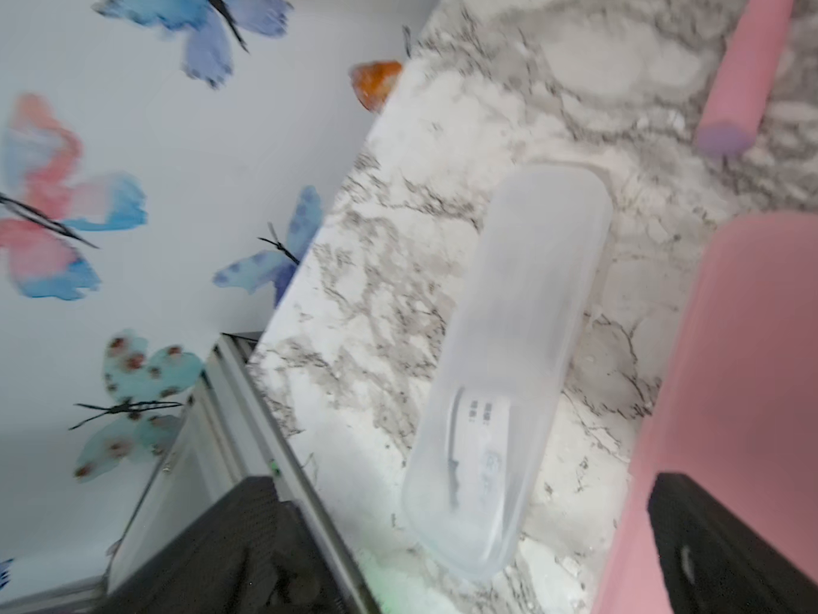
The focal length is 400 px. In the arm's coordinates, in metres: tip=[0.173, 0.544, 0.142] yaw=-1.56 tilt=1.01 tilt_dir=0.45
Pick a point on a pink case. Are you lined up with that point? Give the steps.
Pink case: at (794, 382)
Going straight down, the gripper lands at: (606, 484)
Gap right in the picture ~ 0.081 m
Gap up in the picture ~ 0.038 m
Picture right, in the arm's axes = (cos(yaw), sin(yaw)) = (cos(-1.56), sin(-1.56)) = (0.011, -1.000)
Picture up, in the arm's axes = (-sin(yaw), cos(yaw)) = (1.000, 0.011)
Move = gap right * picture right + gap up * picture up = 0.081 * (0.011, -1.000) + 0.038 * (1.000, 0.011) = (0.039, -0.081) m
New position = tip + move = (0.173, 0.544) + (0.039, -0.081) = (0.212, 0.463) m
Length of the move = sqrt(0.039**2 + (-0.081)**2) = 0.090 m
Lined up (within 0.02 m)? 0.090 >= 0.02, so no
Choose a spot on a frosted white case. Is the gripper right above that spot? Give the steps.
Frosted white case: at (510, 352)
Going straight down, the gripper lands at: (606, 484)
Gap right in the picture ~ -0.046 m
Gap up in the picture ~ 0.066 m
Picture right, in the arm's axes = (cos(yaw), sin(yaw)) = (cos(-1.56), sin(-1.56)) = (0.011, -1.000)
Picture up, in the arm's axes = (-sin(yaw), cos(yaw)) = (1.000, 0.011)
Move = gap right * picture right + gap up * picture up = -0.046 * (0.011, -1.000) + 0.066 * (1.000, 0.011) = (0.065, 0.047) m
New position = tip + move = (0.173, 0.544) + (0.065, 0.047) = (0.238, 0.591) m
Length of the move = sqrt(0.065**2 + 0.047**2) = 0.080 m
Lined up (within 0.02 m)? 0.080 >= 0.02, so no
